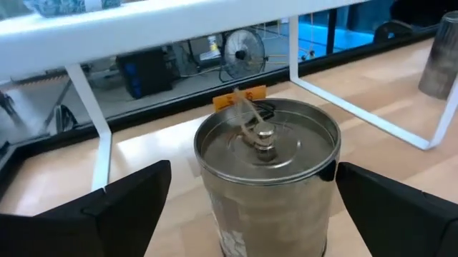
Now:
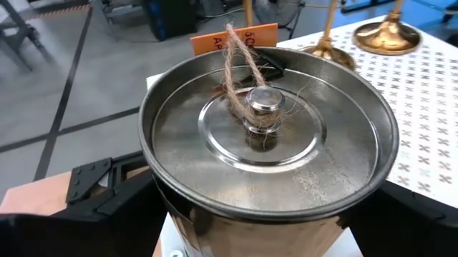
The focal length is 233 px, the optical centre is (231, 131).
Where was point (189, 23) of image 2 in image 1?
[164, 83]
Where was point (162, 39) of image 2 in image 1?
[138, 97]
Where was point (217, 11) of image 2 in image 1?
[191, 71]
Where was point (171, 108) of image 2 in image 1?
moved
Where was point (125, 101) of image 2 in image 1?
hidden
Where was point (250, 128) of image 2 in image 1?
moved
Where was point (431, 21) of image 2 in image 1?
hidden
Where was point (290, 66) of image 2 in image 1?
moved
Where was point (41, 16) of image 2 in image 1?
[20, 87]
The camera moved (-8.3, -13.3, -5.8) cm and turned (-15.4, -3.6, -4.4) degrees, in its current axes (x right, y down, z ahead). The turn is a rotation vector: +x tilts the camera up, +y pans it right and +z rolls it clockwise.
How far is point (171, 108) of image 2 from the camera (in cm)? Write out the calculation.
Match in image 1: it moved, so can't triangulate
Estimated depth ≈ 10.6 cm
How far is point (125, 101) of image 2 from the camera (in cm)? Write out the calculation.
Match in image 1: hidden, so can't triangulate
Estimated depth ≈ 193.4 cm
